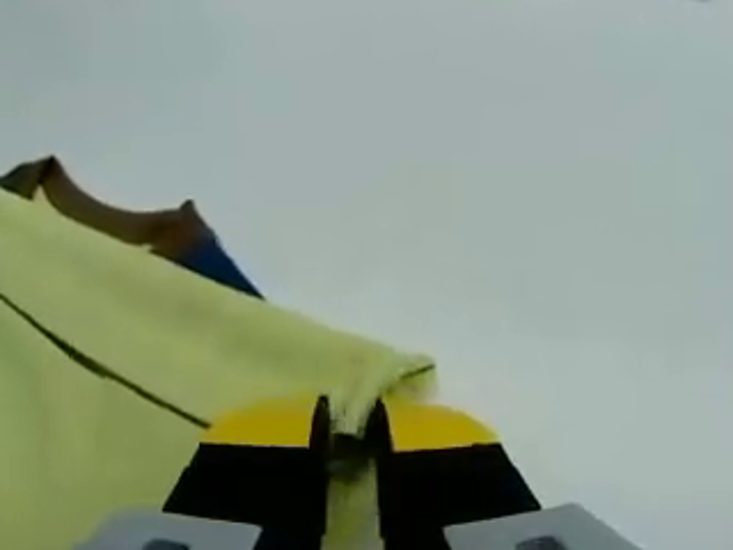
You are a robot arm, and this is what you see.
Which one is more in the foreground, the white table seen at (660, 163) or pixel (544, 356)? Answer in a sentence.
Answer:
It's pixel (544, 356).
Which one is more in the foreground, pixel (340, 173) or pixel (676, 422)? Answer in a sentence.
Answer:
It's pixel (676, 422).
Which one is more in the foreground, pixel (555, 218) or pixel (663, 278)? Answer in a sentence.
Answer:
It's pixel (663, 278).
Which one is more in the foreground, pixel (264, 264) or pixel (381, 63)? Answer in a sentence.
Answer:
It's pixel (264, 264).
